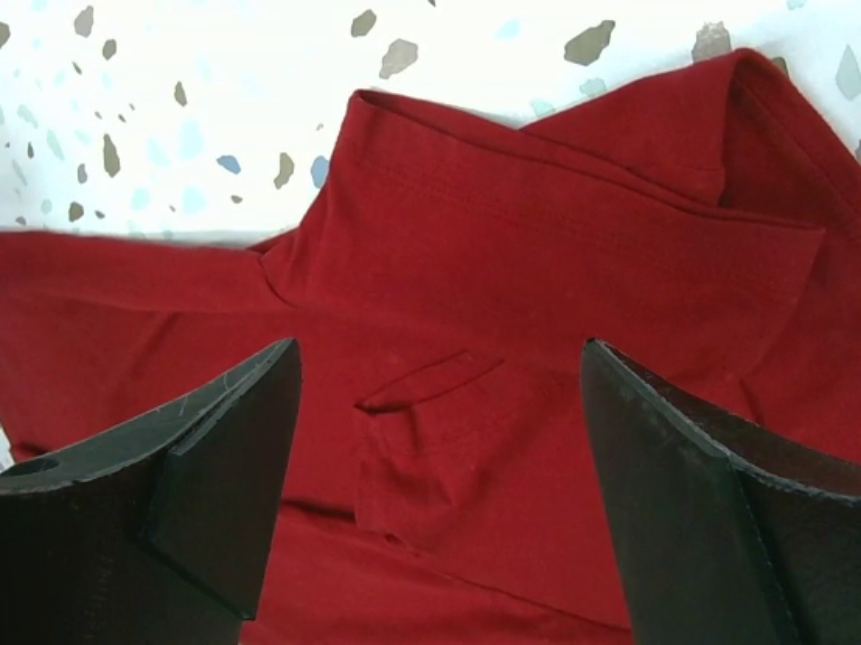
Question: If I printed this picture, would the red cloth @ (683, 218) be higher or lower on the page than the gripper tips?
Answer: higher

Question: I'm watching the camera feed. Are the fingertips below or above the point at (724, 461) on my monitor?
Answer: above

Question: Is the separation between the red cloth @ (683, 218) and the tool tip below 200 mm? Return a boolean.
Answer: true

